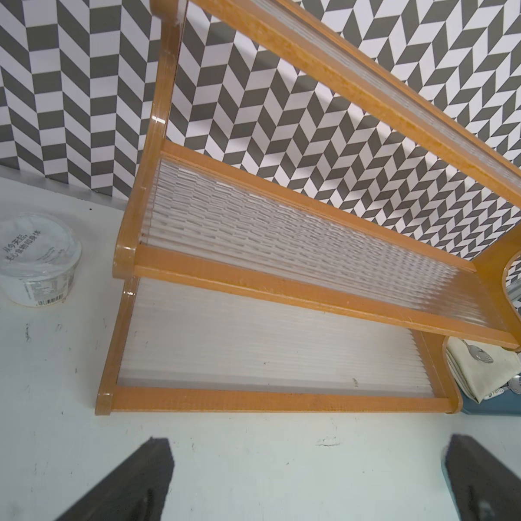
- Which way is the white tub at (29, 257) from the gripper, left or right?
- left
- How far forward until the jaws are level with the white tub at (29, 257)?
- 0.167 metres
